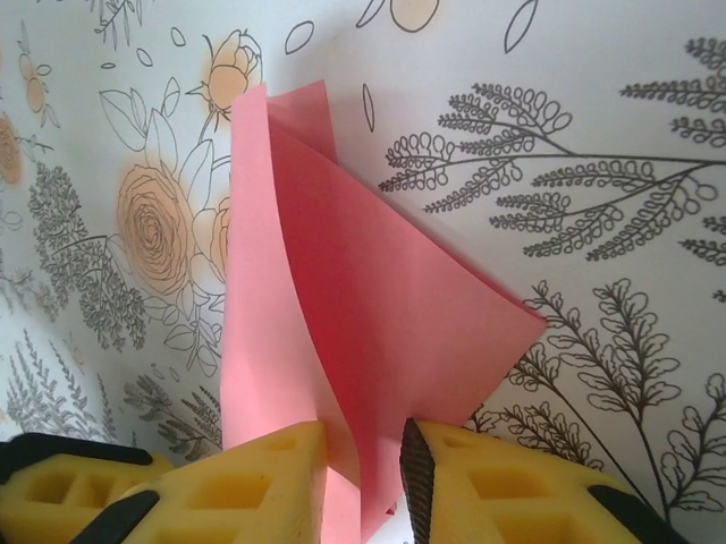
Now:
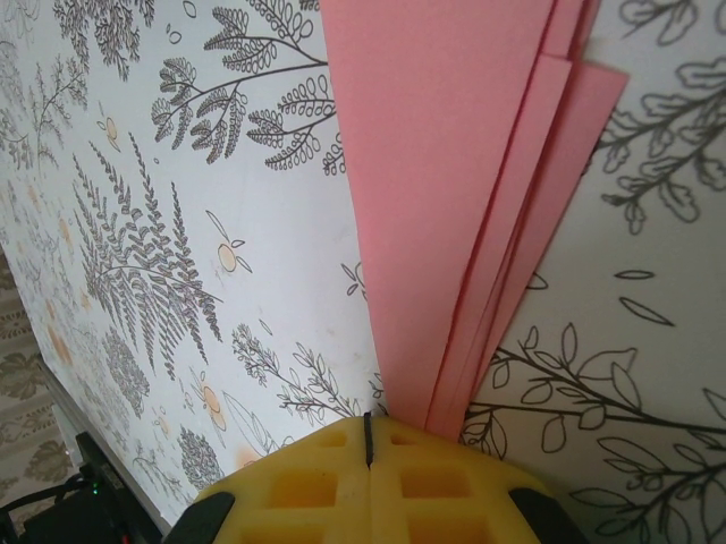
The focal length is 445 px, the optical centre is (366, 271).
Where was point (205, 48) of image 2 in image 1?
[182, 401]
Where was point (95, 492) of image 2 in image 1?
out of view
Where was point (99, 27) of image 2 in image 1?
[85, 302]
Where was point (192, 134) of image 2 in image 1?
[159, 426]
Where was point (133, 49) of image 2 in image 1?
[116, 343]
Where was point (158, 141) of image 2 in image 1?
[126, 402]
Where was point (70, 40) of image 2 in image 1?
[50, 277]
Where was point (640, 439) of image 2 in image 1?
out of view
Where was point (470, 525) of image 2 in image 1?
on the gripper
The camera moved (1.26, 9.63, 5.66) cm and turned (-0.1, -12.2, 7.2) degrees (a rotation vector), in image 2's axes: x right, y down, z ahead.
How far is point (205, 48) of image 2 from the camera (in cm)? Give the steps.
Same point in image 1: (182, 401)
Lens distortion: small
Without the rotation = (182, 401) rotated by (0.1, 12.2, -7.2) degrees = (301, 408)
Disparity in y = 408 - 48 = 360 px
Pixels from centre = 408 - 271 = 137 px
Depth = (focal length · move down - pixels from centre · move ahead) / disparity = (445 · 9.63 - 137 · 5.66) / 360 = (4285.35 - 775.42) / 360 = 3509.93 / 360 = 9.7 cm
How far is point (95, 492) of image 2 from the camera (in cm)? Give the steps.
Same point in image 1: out of view, so can't triangulate
Depth by eye ≈ 37.1 cm
